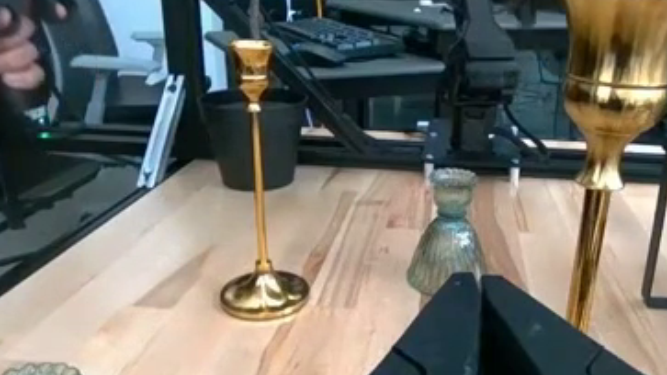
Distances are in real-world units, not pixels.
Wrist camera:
Operator: dist the spot at (397, 81) to the spot at (357, 366)?
Robot: 847mm
Operator: Determine whether the spot at (357, 366) is positioned at a distance of less than 800mm from the camera. (Y/N)
Robot: Y
Operator: Would the spot at (397, 81) be more than 700mm from the camera in this shot? (Y/N)
Robot: Y
Operator: distance camera the spot at (22, 342)
Robot: 438mm
